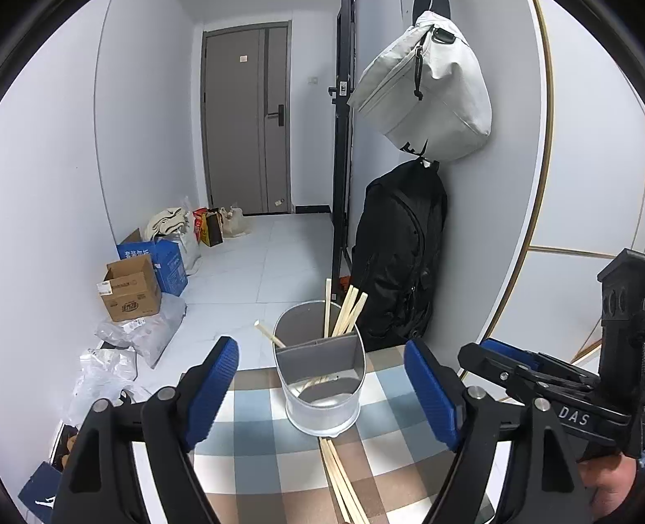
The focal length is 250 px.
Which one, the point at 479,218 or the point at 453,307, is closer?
the point at 479,218

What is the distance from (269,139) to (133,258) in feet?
5.585

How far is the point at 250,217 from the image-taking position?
2414 mm

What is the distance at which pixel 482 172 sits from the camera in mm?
354

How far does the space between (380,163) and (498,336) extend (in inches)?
30.02

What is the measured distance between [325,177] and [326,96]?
0.821 metres

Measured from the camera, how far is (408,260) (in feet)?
1.481

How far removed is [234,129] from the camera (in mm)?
2065

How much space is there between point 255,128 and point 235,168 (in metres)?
0.439

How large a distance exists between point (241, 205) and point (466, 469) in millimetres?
2646

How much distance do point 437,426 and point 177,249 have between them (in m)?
1.471

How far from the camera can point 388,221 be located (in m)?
0.479

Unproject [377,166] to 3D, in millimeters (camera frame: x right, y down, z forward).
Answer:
(220, -389, 962)

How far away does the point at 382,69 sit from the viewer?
26.9 centimetres

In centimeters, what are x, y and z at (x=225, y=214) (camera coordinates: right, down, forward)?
(-79.4, -39.7, 195.6)

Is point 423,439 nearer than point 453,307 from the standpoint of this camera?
Yes

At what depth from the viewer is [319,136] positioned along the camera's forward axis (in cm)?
219.0

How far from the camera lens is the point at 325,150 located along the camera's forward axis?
226.0 centimetres

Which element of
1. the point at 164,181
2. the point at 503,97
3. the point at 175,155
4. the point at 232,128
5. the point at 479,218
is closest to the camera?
the point at 503,97

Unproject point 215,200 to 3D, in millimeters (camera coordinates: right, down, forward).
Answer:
(-1093, -647, 2394)

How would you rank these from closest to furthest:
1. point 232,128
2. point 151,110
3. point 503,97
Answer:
point 503,97
point 151,110
point 232,128

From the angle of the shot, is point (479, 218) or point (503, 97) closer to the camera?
point (503, 97)

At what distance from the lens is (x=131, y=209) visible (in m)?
1.145
